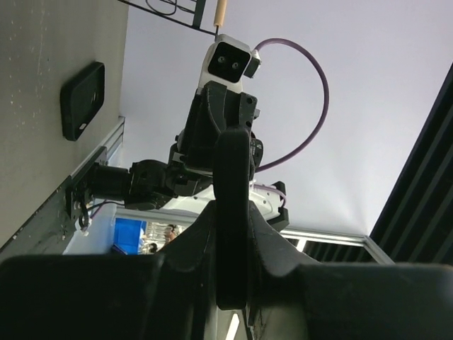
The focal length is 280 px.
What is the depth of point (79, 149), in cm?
44.0
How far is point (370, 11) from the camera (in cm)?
72.1
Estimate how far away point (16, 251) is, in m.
0.286
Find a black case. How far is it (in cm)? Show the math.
Location: (82, 93)
Edge pixels: (82, 70), (82, 132)
Size in the image = 132 − 70 = 62 px
Actual size ≈ 8.8 cm
Distance from the camera = focal length × actual size ÷ size in the image = 280 × 8.8 ÷ 62 = 39.7 cm
